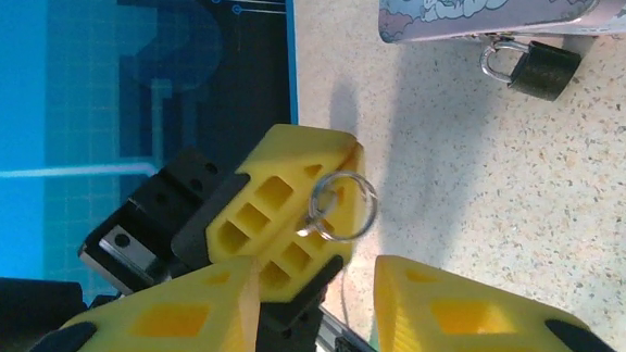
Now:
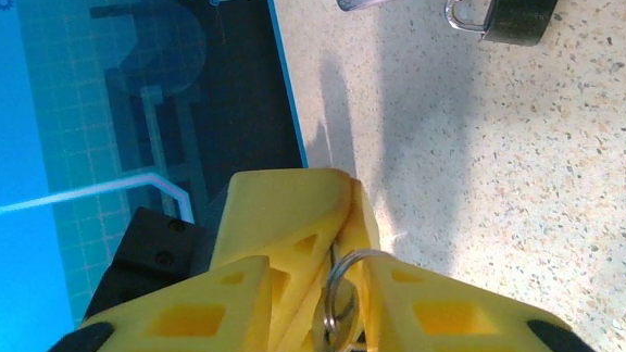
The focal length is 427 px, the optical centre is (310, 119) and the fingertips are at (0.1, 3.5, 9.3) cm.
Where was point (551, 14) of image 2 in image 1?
[571, 77]
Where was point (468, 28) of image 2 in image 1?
[498, 77]
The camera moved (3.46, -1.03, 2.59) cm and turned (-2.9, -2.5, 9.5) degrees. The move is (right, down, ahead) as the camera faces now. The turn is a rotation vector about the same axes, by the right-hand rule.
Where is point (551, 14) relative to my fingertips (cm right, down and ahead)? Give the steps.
In image 1: (571, 77)
Lens distortion: small
With the camera's turn undone = (571, 77) rotated by (2.9, 2.5, -9.5) degrees = (587, 8)
Disparity in x = 587 - 551 = 36 px
Pixels from centre = 587 - 310 = 277 px
Depth = (focal length * move right - pixels from centre * move ahead) / disparity = (427 * 3.46 - 277 * 2.59) / 36 = (1477.42 - 717.43) / 36 = 759.99 / 36 = 21.1 cm
Right of the camera ≈ 12.0 cm
Down from the camera ≈ -5.3 cm
Offset = (right, down, depth) - fingertips = (12.0, -5.3, 21.1) - (0.1, 3.5, 9.3) = (11.9, -8.8, 11.8) cm
Between the fingers? no
